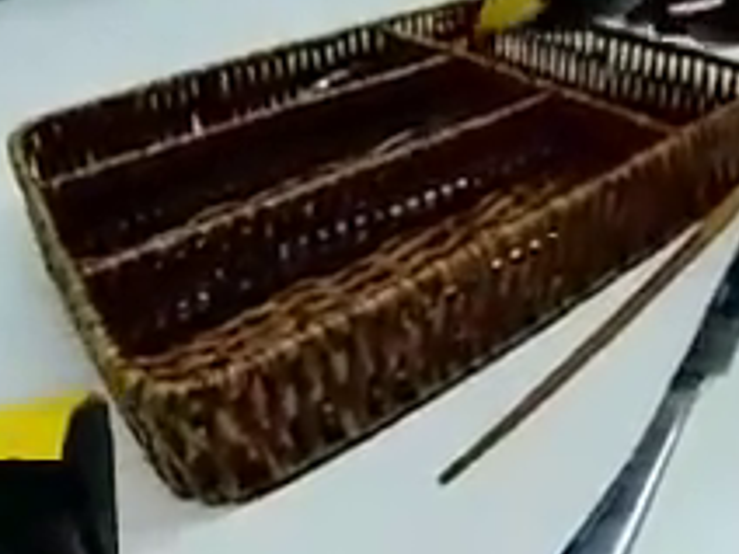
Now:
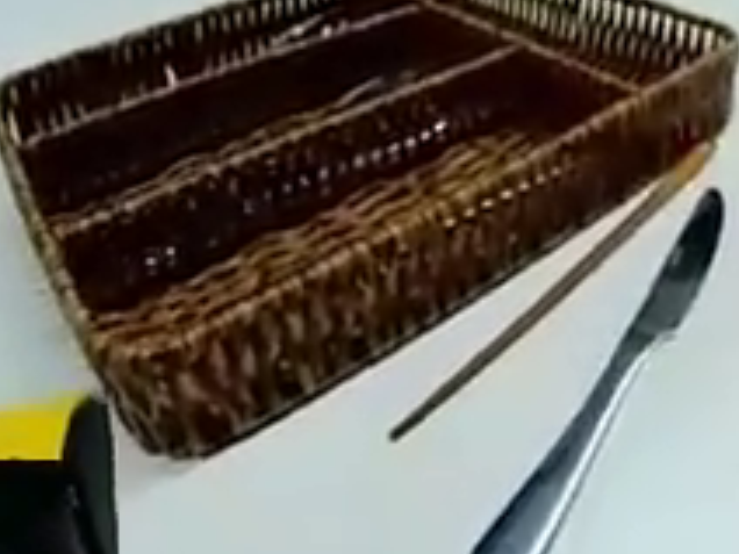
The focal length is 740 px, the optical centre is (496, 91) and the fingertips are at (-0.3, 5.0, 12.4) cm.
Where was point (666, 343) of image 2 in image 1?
[717, 382]
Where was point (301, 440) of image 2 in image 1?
[345, 484]
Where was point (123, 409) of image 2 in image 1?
[156, 451]
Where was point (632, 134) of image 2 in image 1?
[674, 173]
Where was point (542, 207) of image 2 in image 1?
[585, 248]
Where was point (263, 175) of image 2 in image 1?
[298, 220]
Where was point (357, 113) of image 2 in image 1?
[392, 157]
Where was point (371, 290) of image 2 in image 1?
[416, 330]
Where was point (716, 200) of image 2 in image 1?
out of view
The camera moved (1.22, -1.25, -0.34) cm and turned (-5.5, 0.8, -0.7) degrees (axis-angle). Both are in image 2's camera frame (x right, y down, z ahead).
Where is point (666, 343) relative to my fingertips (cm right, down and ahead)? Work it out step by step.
Same point in image 1: (717, 382)
Lens distortion: too large to triangulate
Depth ~ 25.8 cm
Right of the camera ~ 6.3 cm
Down from the camera ~ 9.3 cm
Offset = (right, down, depth) - fingertips = (6.3, 9.3, 25.8) - (-0.3, 5.0, 12.4) = (6.6, 4.3, 13.4) cm
Would closing now pinch that exact spot? no
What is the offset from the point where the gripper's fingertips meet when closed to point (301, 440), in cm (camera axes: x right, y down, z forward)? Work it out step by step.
Same point in image 1: (345, 484)
Lens distortion: too large to triangulate
Depth ~ 22.0 cm
Right of the camera ~ -6.5 cm
Down from the camera ~ 11.6 cm
Offset = (right, down, depth) - fingertips = (-6.5, 11.6, 22.0) - (-0.3, 5.0, 12.4) = (-6.2, 6.6, 9.6) cm
Would closing now pinch that exact spot? no
